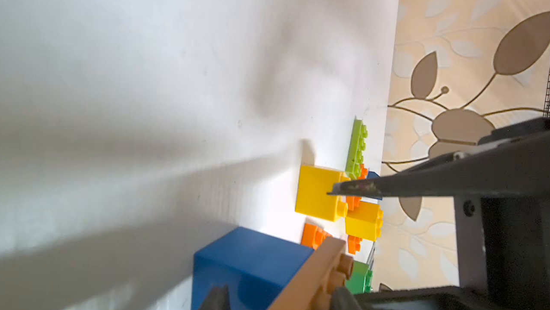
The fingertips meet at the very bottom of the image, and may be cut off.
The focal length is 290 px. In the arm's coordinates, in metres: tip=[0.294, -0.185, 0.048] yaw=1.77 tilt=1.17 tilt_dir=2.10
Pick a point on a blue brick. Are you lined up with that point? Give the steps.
Blue brick: at (250, 261)
Going straight down, the gripper lands at: (258, 294)
Gap right in the image: about 0.009 m (as if seen from straight overhead; perspective puts the point's pixel left of the landing spot)
Gap up in the image: about 0.004 m
Image right, in the arm's axes = (cos(yaw), sin(yaw)) = (cos(1.77), sin(1.77)) = (-0.198, 0.980)
Image up, in the arm's axes = (-sin(yaw), cos(yaw)) = (-0.980, -0.198)
Move = gap right * image right + gap up * image up = 0.009 * (-0.198, 0.980) + 0.004 * (-0.980, -0.198) = (-0.006, 0.008) m
Goal = tip + move = (0.294, -0.185) + (-0.006, 0.008) = (0.288, -0.177) m
Length of the move = sqrt((-0.006)^2 + 0.008^2) = 0.010 m
Lined up (within 0.02 m)? 0.010 < 0.02, so yes
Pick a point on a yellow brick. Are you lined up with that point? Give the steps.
Yellow brick: at (319, 205)
Going straight down, the gripper lands at: (258, 294)
Gap right in the image: about 0.102 m
Gap up in the image: about -0.009 m (as if seen from straight overhead; perspective puts the point's pixel above the landing spot)
Image right, in the arm's axes = (cos(yaw), sin(yaw)) = (cos(1.77), sin(1.77)) = (-0.198, 0.980)
Image up, in the arm's axes = (-sin(yaw), cos(yaw)) = (-0.980, -0.198)
Move = gap right * image right + gap up * image up = 0.102 * (-0.198, 0.980) + (-0.009) * (-0.980, -0.198) = (-0.011, 0.102) m
Goal = tip + move = (0.294, -0.185) + (-0.011, 0.102) = (0.283, -0.083) m
Length of the move = sqrt((-0.011)^2 + 0.102^2) = 0.103 m
Lined up (within 0.02 m)? 0.103 >= 0.02, so no
